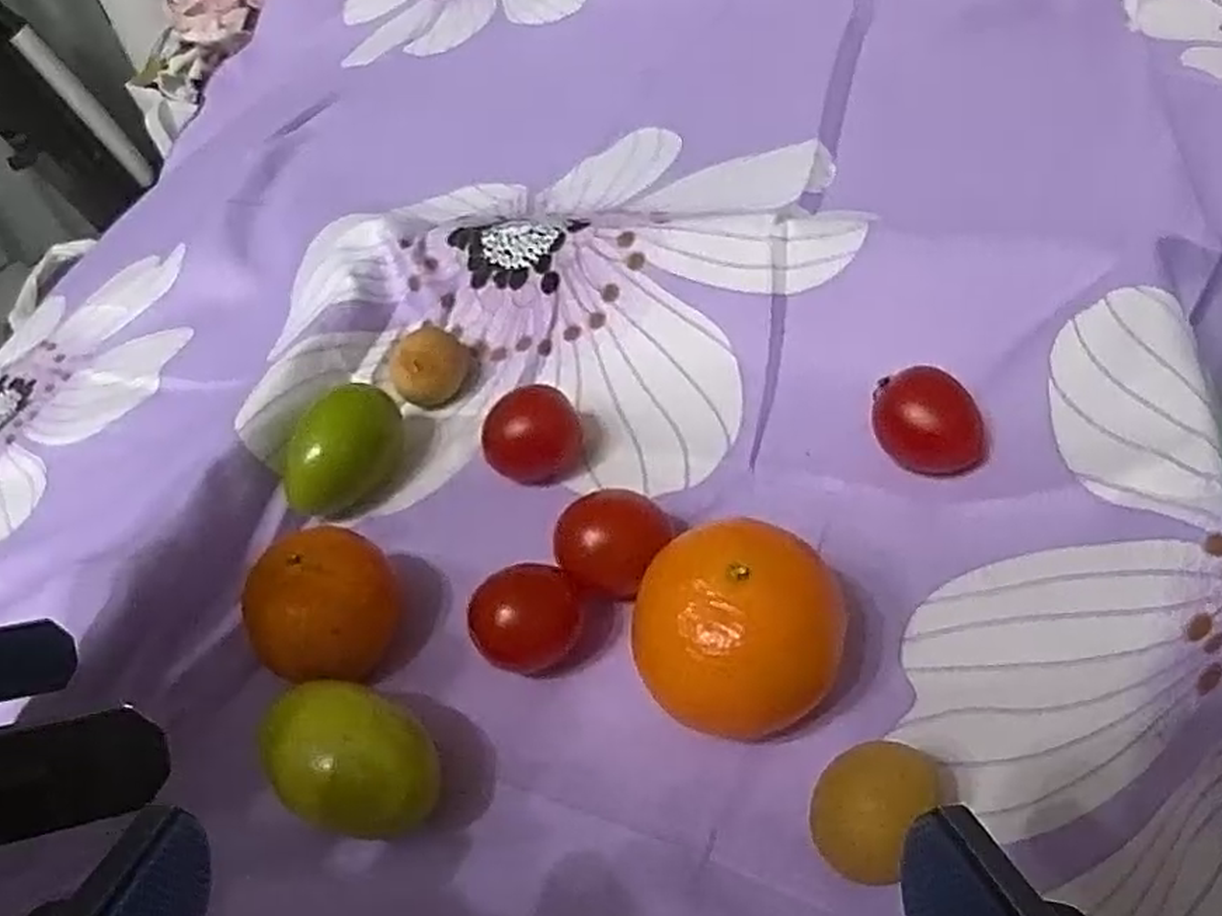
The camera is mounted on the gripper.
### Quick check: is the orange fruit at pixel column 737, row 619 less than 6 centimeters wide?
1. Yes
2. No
1.

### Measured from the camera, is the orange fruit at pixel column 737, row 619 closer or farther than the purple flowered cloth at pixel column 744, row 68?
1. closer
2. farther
1.

